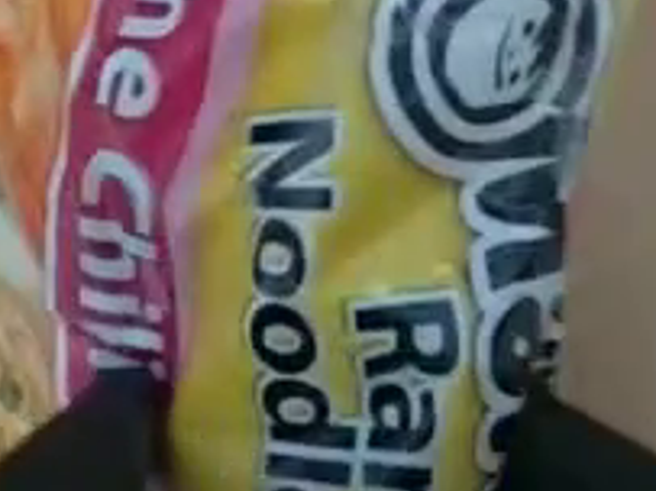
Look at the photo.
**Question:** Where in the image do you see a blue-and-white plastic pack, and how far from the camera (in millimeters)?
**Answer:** I can't spot any blue-and-white plastic pack.

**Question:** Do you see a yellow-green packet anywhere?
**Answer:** yes

